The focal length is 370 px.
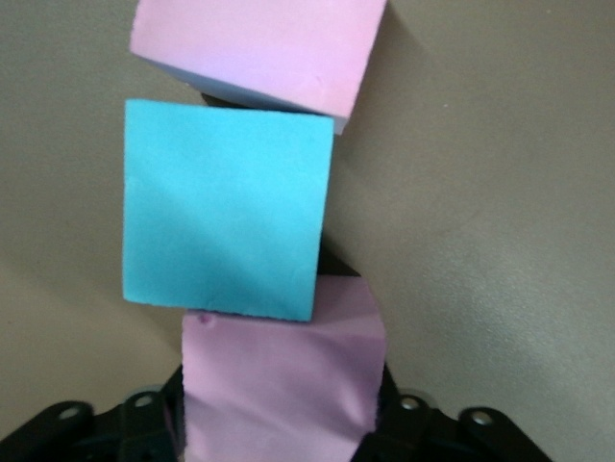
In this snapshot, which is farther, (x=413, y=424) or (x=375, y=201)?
(x=375, y=201)

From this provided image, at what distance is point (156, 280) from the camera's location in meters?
0.113

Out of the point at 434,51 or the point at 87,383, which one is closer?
the point at 434,51

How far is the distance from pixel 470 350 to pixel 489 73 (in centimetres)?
12.4

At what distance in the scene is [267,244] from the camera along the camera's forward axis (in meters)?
0.110

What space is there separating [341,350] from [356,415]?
2.3cm

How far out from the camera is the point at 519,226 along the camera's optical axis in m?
0.165

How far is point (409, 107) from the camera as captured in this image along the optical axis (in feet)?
0.515

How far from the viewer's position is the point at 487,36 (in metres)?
0.151

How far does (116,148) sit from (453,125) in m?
0.147

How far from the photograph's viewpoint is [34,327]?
18.0cm

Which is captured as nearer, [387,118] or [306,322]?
[306,322]

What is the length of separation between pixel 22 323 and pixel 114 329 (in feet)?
0.150

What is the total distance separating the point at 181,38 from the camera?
0.327 ft

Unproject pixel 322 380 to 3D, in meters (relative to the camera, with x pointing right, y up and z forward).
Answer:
(0.004, -0.045, 0.116)

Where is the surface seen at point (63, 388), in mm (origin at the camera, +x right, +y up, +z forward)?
(-125, -77, 186)

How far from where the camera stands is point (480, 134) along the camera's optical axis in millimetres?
158

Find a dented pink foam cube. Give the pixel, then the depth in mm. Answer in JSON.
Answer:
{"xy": [281, 385], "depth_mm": 117}
